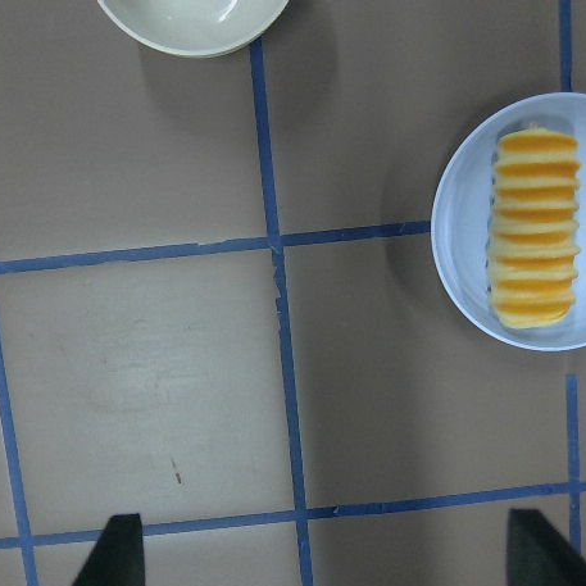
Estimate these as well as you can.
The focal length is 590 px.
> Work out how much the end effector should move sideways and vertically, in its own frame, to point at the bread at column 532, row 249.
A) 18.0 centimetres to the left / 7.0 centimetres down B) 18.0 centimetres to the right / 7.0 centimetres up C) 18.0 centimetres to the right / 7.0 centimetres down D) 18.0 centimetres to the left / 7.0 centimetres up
B
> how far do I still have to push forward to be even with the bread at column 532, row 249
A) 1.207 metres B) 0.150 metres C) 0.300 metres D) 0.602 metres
C
